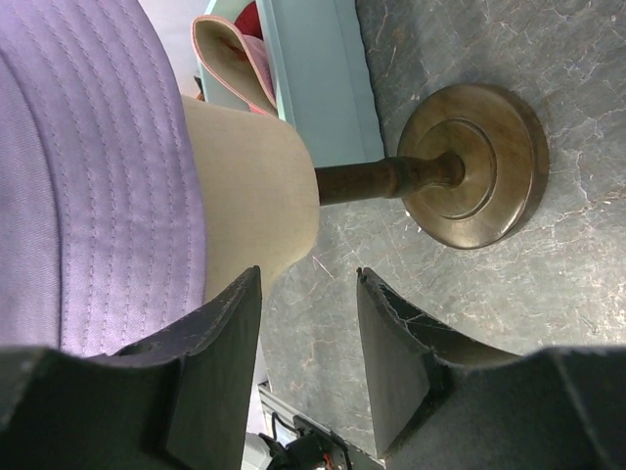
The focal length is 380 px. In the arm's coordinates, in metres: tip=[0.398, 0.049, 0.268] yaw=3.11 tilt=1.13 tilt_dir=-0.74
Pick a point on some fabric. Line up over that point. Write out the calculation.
Fabric: at (233, 56)
Spot straight below the gripper: (600, 213)
Offset right in the picture ≈ -0.283 m
Offset up in the picture ≈ 0.132 m
Picture right, in the arm's axes = (cos(yaw), sin(yaw)) = (cos(3.11), sin(3.11)) = (-1.000, 0.032)
Picture up, in the arm's axes = (-sin(yaw), cos(yaw)) = (-0.032, -1.000)
Move = offset right × picture right + offset up × picture up = -0.283 × (-1.000, 0.032) + 0.132 × (-0.032, -1.000) = (0.279, -0.141) m
Goal = tip + move = (0.398, 0.049) + (0.279, -0.141) = (0.677, -0.092) m
Length of the move = √(0.279² + (-0.141)²) = 0.313 m
Lined up to begin with (within 0.02 m)? 0.313 ≥ 0.02, so no
